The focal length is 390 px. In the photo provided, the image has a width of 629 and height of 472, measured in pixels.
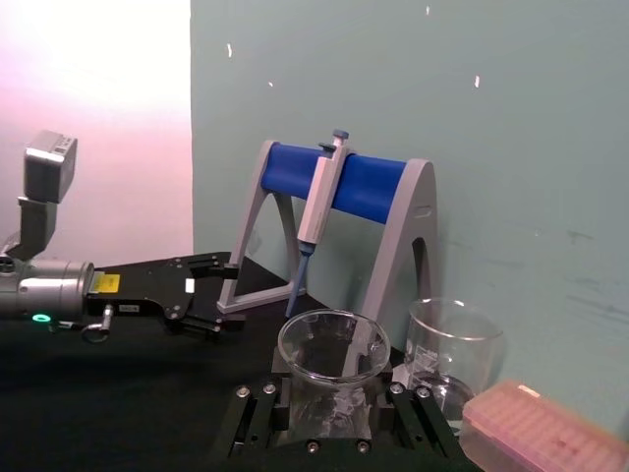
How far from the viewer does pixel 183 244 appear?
3.681 ft

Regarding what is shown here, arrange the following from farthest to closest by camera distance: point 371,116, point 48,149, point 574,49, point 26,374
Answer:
point 371,116, point 26,374, point 574,49, point 48,149

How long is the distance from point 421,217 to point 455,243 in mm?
93

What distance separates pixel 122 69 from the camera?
3.001ft

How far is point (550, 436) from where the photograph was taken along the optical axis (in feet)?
1.102

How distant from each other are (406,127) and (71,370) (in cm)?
50.5

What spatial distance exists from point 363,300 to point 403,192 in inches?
10.26

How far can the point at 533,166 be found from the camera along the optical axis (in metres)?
0.385

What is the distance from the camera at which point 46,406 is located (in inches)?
15.35

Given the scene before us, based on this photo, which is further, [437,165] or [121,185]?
[121,185]

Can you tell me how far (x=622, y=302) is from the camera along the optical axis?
1.109 feet

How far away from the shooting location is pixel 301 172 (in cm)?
52.0

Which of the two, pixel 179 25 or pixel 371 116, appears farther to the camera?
pixel 179 25

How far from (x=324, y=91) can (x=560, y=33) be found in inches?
13.38

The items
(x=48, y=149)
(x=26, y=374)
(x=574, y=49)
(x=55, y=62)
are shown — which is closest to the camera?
(x=48, y=149)

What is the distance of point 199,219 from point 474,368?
880 mm

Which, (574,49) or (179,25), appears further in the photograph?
(179,25)

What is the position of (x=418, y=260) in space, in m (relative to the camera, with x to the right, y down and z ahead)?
(0.120, 0.027, 0.438)

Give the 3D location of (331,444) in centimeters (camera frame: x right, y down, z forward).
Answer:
(0.6, 6.0, 11.1)

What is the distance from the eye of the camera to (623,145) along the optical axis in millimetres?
326

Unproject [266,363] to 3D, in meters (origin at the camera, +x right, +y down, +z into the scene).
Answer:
(-0.058, 0.162, 0.493)

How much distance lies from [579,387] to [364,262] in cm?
30.4

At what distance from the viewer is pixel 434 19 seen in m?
0.453
